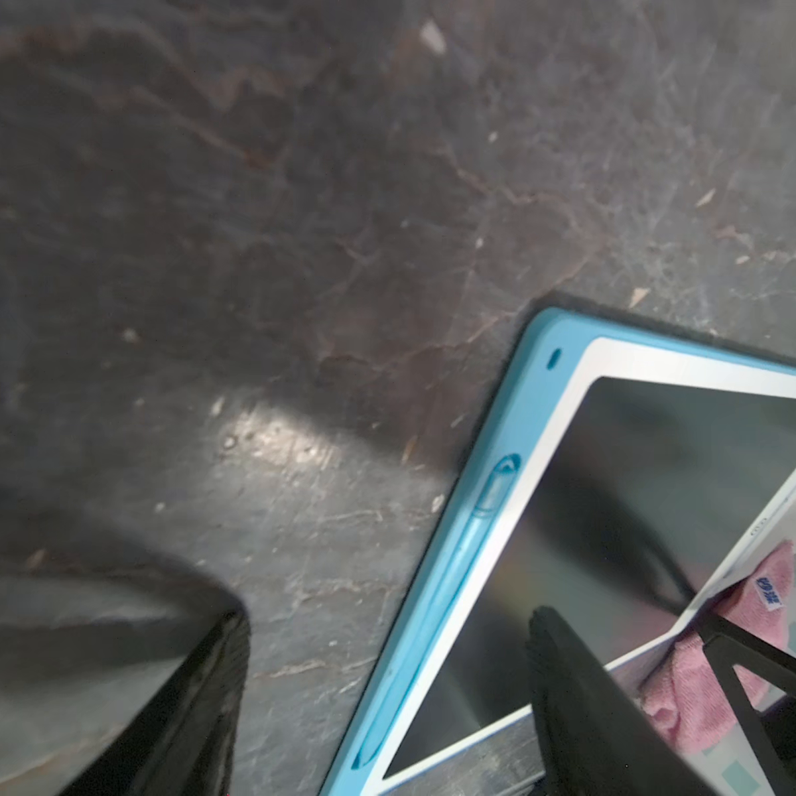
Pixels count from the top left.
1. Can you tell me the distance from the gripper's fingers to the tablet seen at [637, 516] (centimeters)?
9.5
